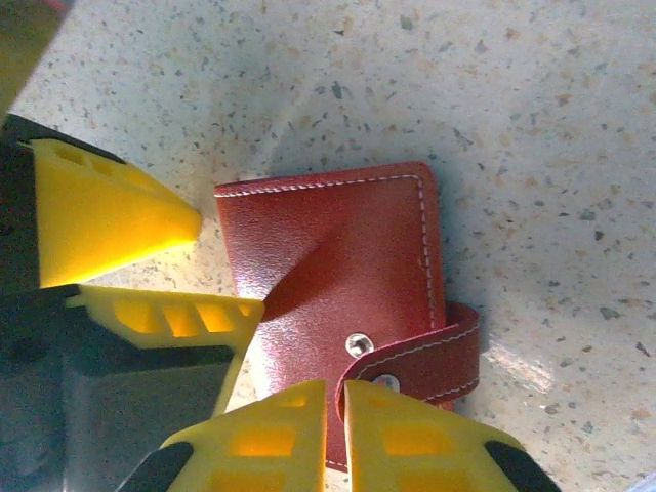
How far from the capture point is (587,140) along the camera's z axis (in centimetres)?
9.5

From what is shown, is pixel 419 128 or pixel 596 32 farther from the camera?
pixel 419 128

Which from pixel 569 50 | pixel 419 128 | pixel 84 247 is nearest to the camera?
pixel 569 50

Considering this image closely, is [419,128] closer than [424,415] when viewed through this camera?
No

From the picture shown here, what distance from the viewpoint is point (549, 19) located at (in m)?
0.092

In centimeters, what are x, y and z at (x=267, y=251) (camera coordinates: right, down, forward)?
(-2.0, 0.0, 12.7)

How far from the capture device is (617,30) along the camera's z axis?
8.7 centimetres

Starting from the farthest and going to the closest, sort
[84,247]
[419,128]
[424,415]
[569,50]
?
[84,247], [419,128], [569,50], [424,415]

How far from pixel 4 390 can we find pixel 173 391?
3.2 cm

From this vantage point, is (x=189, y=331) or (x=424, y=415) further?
(x=189, y=331)

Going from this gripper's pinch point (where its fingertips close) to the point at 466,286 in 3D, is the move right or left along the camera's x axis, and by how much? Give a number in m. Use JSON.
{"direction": "right", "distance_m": 0.040}

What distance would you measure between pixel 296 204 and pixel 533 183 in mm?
64

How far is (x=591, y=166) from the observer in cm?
9.6

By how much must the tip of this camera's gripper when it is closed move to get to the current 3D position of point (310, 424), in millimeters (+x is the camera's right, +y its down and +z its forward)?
(-5, -4, -24)

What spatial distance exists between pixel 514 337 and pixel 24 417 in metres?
0.120

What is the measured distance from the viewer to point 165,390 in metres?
0.090

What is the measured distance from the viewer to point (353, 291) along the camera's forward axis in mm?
117

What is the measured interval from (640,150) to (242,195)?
0.342ft

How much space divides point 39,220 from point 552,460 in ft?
0.580

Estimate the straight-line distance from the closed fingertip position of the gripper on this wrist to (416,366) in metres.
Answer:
0.026

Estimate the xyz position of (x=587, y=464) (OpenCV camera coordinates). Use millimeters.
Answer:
(76, 63, 117)

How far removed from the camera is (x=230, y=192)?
5.01 inches

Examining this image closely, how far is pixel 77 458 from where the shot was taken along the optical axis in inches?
3.44

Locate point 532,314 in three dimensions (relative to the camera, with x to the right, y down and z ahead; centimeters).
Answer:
(5.7, 1.8, 11.3)

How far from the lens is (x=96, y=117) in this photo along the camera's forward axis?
0.179 meters

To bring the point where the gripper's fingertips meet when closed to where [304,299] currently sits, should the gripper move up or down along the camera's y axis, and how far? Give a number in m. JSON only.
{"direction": "up", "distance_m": 0.019}

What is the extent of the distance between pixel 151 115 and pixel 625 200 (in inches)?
6.47
